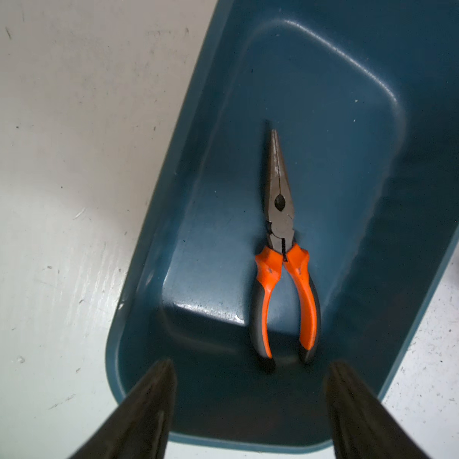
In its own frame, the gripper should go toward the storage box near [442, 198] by 0.122 m right and 0.029 m up.
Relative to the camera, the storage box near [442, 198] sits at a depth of 0.165 m.
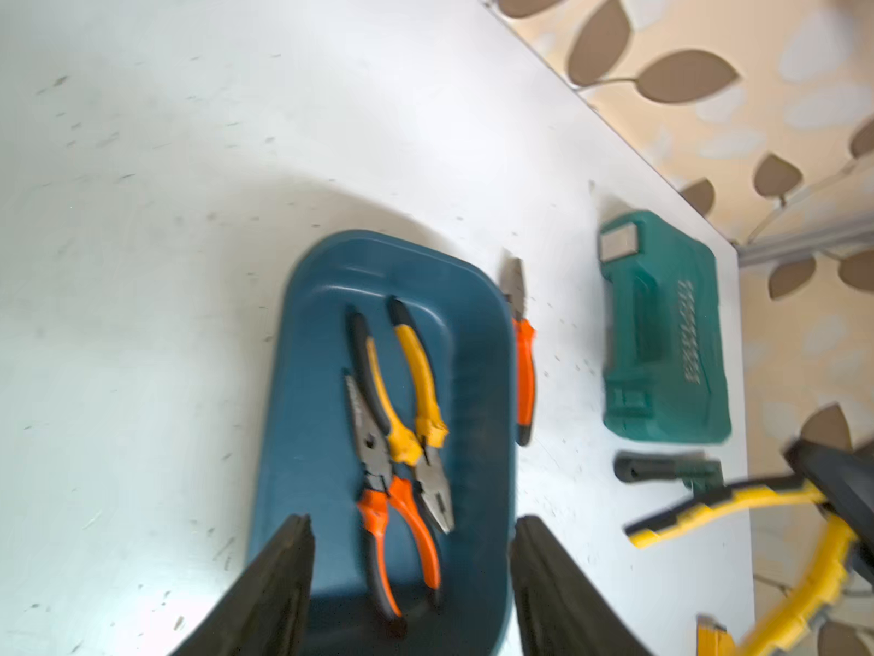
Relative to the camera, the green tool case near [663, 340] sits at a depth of 0.400 m.
